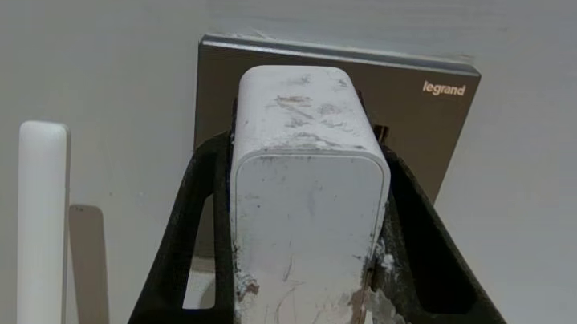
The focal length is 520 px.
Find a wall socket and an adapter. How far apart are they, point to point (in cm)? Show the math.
Wall socket: at (427, 114), depth ≈ 18.3 cm
Adapter: at (308, 216), depth ≈ 10.1 cm
Gap across the image ≈ 5.9 cm
Depth gap = 18.3 − 10.1 = 8.2 cm
Straight-line distance = √(gap across the image² + depth gap²) = √(5.9² + 8.2²) = 10.1 cm
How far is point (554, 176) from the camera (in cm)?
20.9
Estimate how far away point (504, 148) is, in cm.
20.2
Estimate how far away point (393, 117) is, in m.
0.18
